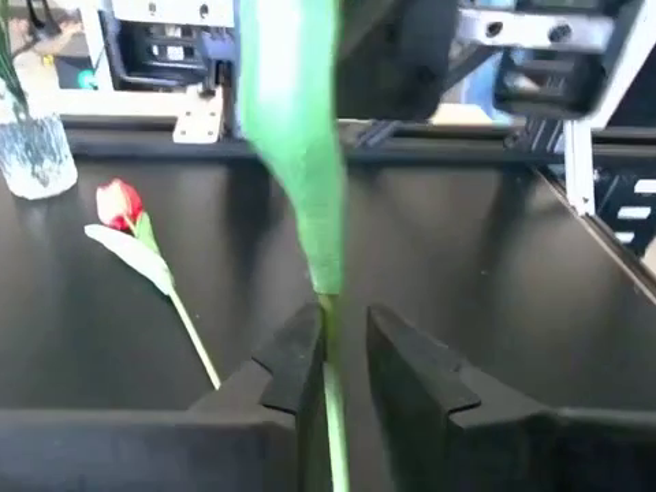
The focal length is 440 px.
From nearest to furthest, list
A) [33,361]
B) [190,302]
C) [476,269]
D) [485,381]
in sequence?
[485,381]
[33,361]
[190,302]
[476,269]

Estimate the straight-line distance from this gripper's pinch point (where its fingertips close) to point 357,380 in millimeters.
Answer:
202

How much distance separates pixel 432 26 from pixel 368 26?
20 mm

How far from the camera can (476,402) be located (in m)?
0.062

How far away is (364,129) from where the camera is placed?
54.5 cm

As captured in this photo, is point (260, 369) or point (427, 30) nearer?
point (260, 369)

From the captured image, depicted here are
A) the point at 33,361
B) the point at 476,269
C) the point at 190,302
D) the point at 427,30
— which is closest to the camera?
the point at 427,30

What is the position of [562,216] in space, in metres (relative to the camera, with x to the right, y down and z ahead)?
(0.251, -0.031, 0.484)

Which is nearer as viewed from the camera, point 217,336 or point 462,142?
point 217,336

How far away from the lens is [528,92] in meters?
0.161

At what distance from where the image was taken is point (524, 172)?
55.3 cm

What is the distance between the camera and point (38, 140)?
38.9 centimetres

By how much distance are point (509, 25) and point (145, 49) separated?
0.135m

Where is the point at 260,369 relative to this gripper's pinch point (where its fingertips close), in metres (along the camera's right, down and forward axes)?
(-0.016, 0.000, -0.041)

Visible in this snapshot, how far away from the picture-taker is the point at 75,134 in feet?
1.632

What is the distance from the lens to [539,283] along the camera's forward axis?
0.395m

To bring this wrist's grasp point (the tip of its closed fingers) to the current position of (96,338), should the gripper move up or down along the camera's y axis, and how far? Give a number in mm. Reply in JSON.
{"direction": "down", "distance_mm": 44}

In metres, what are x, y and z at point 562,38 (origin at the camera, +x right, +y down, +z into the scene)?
(0.075, -0.066, 0.144)

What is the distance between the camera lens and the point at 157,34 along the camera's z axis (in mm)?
172

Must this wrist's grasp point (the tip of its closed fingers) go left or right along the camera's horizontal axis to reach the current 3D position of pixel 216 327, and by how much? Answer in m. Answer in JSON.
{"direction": "left", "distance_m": 0.087}

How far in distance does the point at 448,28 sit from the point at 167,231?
1.066ft

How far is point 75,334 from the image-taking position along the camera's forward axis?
0.990 ft

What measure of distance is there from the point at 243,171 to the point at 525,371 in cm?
33.9

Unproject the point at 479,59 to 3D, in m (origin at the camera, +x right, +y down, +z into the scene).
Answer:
(0.054, -0.067, 0.160)

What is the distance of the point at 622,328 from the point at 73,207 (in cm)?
49.4

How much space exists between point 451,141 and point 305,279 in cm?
31.8

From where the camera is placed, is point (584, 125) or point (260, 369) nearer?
point (260, 369)
